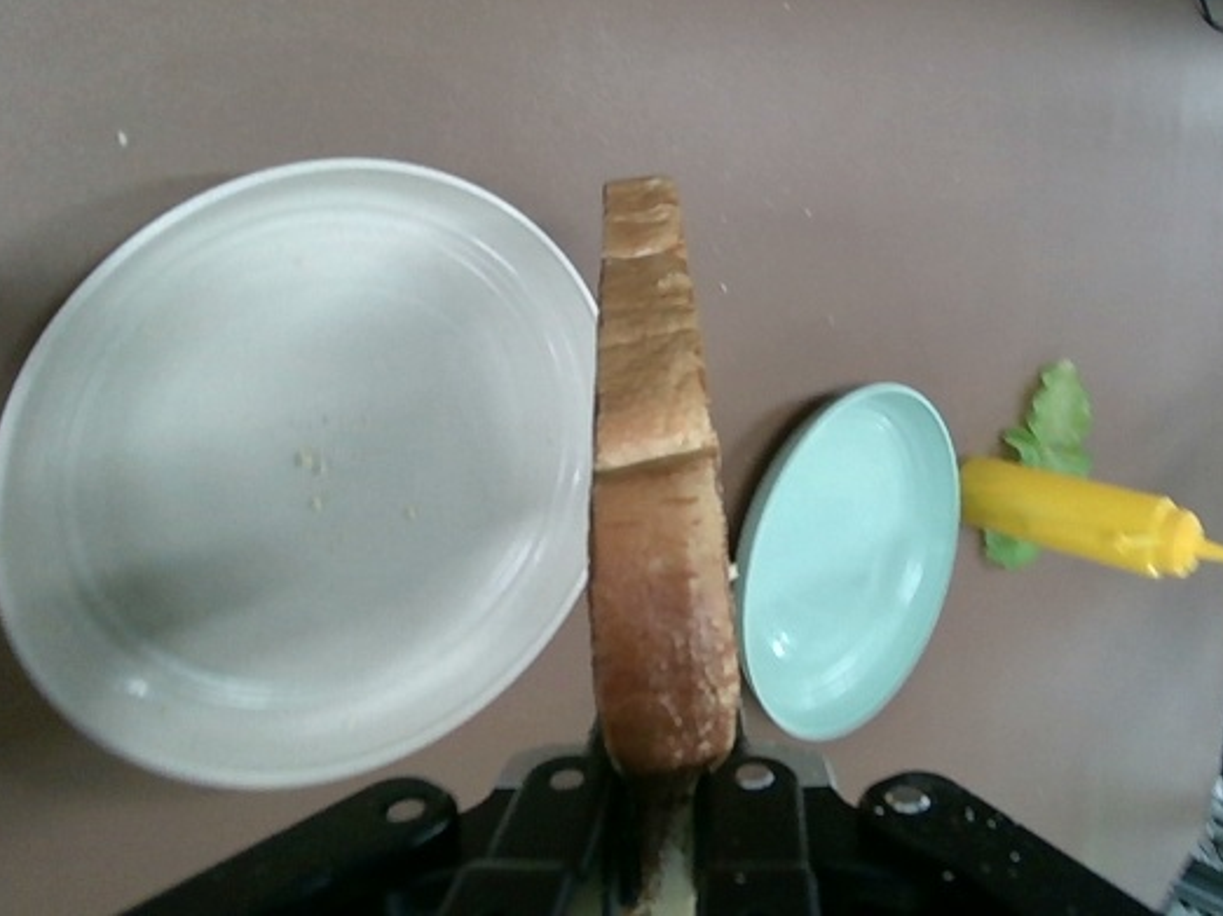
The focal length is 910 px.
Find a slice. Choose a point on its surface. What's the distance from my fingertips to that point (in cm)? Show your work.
Where the fingertips would meet: pixel (674, 707), depth ≈ 16.4 cm
Slice: pixel (657, 495), depth ≈ 12.2 cm
Forward = object depth - fingertip depth = 12.2 - 16.4 = -4.2 cm
Right of the fingertips ≈ 0.0 cm
Down from the fingertips ≈ -4.5 cm
Distance = √(forward² + right² + down²) = √((-4.2)² + 0.0² + (-4.5)²) = 6.2 cm
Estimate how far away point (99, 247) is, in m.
0.255
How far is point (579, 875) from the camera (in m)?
0.097
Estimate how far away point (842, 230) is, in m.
0.510
